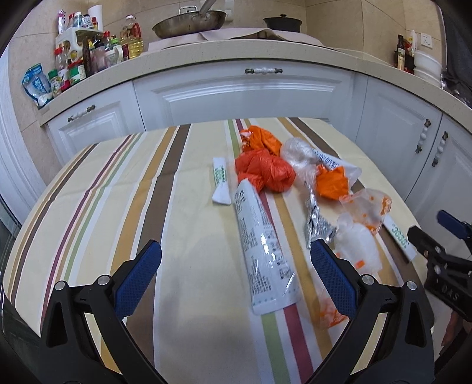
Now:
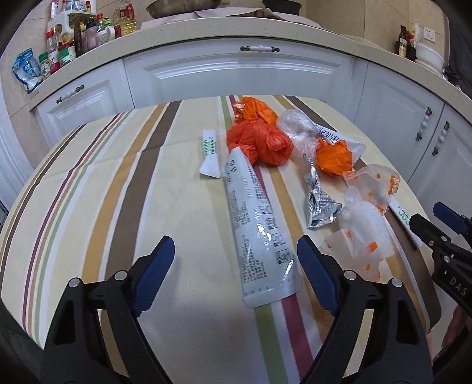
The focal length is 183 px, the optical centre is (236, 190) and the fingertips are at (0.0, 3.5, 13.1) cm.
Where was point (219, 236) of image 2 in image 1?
[231, 257]
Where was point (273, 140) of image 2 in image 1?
[276, 171]
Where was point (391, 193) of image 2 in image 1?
[383, 214]
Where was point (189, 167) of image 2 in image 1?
[202, 194]
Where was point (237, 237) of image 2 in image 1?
[247, 257]
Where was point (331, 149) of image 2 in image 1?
[329, 176]
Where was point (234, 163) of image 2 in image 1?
[243, 194]
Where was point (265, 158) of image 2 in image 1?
[270, 186]
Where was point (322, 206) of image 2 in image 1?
[320, 229]
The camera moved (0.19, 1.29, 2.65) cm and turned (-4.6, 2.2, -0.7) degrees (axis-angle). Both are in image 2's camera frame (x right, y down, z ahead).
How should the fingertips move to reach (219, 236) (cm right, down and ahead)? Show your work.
Same point in image 1: (231, 257)
Lens distortion: small
Without the rotation = (231, 257) rotated by (4.6, -2.2, 0.7) degrees = (223, 241)
Shift in y = 241 - 236 = 5 px, too small to triangulate
Depth by eye ~ 14.8 cm
Right of the camera = (x - centre x) * depth / focal length = (219 - 236) * 14.8 / 183 = -1.4 cm
Down from the camera = (y - centre y) * depth / focal length = (236 - 190) * 14.8 / 183 = 3.7 cm
From the fingertips = (right, down, depth) - fingertips = (-1.4, 3.7, 14.8) - (0.0, 3.5, 13.1) = (-1.4, 0.2, 1.7) cm
Between the fingers? no
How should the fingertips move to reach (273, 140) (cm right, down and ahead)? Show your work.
Same point in image 1: (276, 171)
Lens distortion: too large to triangulate
Depth by eye ~ 17.6 cm
Right of the camera ~ 3.6 cm
Down from the camera ~ -5.1 cm
From the fingertips = (right, down, depth) - fingertips = (3.6, -5.1, 17.6) - (0.0, 3.5, 13.1) = (3.6, -8.6, 4.5) cm
Between the fingers? no
